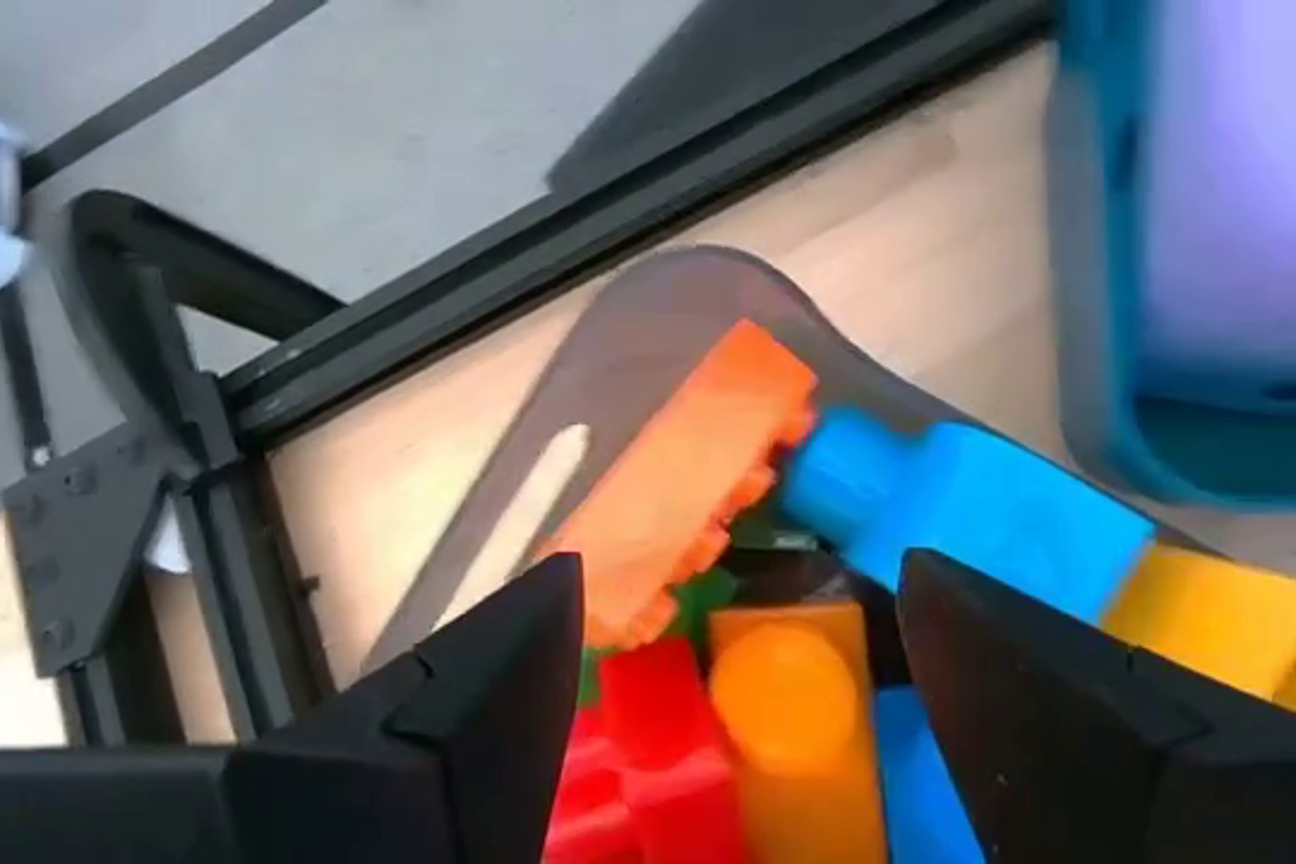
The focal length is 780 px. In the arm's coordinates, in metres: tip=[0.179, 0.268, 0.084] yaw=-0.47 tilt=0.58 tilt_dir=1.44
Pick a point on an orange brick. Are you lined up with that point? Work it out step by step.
Orange brick: pixel (694, 469)
Spot straight below the gripper: (768, 581)
Offset right in the image ≈ -0.010 m
Offset up in the image ≈ 0.020 m
Image right, in the arm's axes = (cos(yaw), sin(yaw)) = (cos(-0.47), sin(-0.47)) = (0.892, -0.453)
Image up, in the arm's axes = (-sin(yaw), cos(yaw)) = (0.453, 0.892)
Move = offset right × image right + offset up × image up = -0.010 × (0.892, -0.453) + 0.020 × (0.453, 0.892) = (0.000, 0.022) m
New position = tip + move = (0.179, 0.268) + (0.000, 0.022) = (0.179, 0.290) m
Distance to move = √(0.000² + 0.022²) = 0.022 m
Lined up (within 0.02 m)? 0.022 ≥ 0.02, so no
